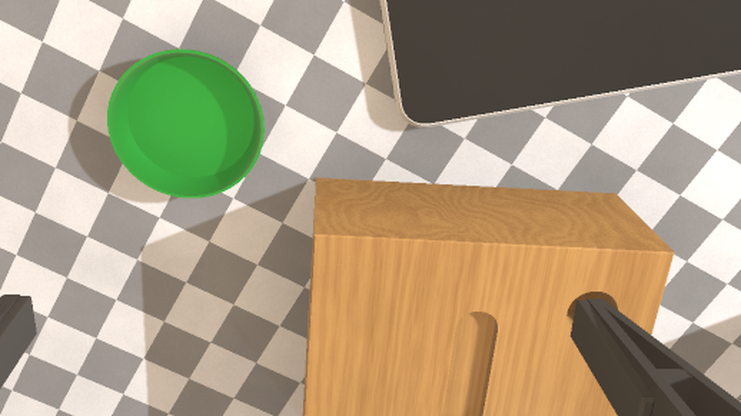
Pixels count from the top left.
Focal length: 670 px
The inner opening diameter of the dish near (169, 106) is 53 mm.
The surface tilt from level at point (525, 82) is 0 degrees.
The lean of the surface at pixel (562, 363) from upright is 90 degrees.
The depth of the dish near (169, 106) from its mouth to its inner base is 10 mm.
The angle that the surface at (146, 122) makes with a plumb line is 90 degrees.
